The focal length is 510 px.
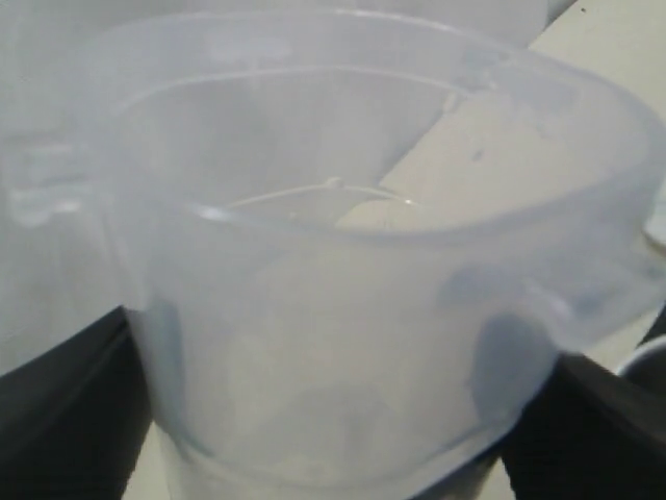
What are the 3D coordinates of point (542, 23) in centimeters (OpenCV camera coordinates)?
(21.5, -20.7, 52.6)

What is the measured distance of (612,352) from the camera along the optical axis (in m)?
0.243

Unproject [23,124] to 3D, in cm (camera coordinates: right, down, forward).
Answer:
(-16.8, -5.6, 28.2)

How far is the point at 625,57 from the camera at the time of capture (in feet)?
1.386

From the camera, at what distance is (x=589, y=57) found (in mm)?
445

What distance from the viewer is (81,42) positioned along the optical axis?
29.2 cm

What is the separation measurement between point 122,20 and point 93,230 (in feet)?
0.414

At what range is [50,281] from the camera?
30.6 cm

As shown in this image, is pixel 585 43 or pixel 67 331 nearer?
pixel 67 331

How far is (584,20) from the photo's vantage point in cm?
48.4

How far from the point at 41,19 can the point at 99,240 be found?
0.127m

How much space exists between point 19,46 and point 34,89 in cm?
2.2

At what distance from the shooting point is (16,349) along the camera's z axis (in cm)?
30.5

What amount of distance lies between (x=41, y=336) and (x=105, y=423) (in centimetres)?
26.6

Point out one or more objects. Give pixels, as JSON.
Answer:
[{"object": "jug", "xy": [334, 260]}]

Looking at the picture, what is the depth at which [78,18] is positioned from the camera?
0.287 meters
